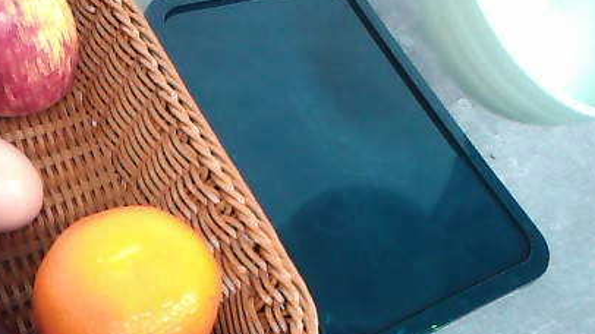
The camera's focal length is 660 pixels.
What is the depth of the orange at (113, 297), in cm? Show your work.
Actual size: about 7.5 cm
Endpoints: (38, 330), (211, 255)
Size in pixels = sqrt((211 - 38)^2 + (330 - 255)^2) = 189 px
Depth = focal length * actual size / size in pixels = 660 * 7.5 / 189 = 26.2 cm
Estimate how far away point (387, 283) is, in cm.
37.7
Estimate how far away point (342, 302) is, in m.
0.364
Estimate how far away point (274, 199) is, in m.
0.385
